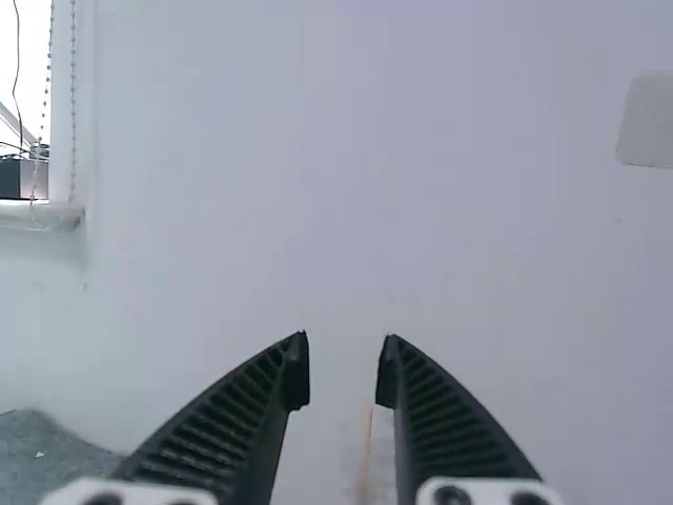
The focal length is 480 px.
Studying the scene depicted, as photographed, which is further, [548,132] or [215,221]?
[215,221]

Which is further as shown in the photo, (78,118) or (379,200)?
(78,118)

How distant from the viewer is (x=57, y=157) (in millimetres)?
491

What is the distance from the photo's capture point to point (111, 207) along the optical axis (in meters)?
0.473

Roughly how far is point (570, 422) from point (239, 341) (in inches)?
10.77

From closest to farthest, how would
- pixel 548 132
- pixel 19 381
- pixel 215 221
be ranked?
pixel 548 132 < pixel 215 221 < pixel 19 381

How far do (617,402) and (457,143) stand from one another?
0.662 feet

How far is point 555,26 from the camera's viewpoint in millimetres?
302

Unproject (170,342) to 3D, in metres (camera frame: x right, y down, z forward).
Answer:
(-0.160, 0.093, 0.473)

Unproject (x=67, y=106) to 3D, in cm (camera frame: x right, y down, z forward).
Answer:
(-26.2, -14.0, 47.6)

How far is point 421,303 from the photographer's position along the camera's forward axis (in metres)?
0.362

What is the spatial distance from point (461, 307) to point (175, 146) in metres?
0.284

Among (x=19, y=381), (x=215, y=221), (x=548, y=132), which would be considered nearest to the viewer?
(x=548, y=132)

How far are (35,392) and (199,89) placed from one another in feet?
1.370

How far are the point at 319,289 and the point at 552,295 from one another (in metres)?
0.175

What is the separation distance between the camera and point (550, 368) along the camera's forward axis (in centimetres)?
33.0

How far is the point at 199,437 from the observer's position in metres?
0.087

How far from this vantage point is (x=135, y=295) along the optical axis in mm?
482

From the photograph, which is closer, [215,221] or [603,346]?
[603,346]

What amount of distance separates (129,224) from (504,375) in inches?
14.28

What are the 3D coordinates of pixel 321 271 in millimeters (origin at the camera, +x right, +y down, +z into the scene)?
(-9, 20, 392)

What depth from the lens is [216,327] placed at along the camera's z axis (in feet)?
1.466

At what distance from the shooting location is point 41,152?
1.609ft
